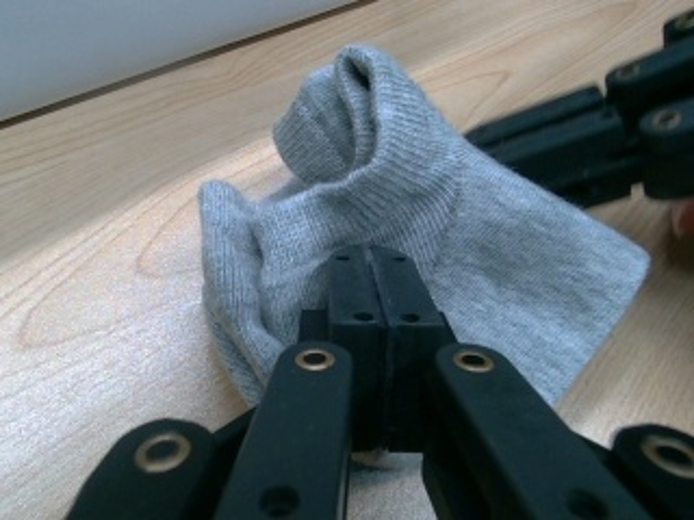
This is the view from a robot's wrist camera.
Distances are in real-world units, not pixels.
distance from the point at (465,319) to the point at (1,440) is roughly 0.095 meters
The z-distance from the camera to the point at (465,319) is 0.096 meters.
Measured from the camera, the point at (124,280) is 0.113 meters away.
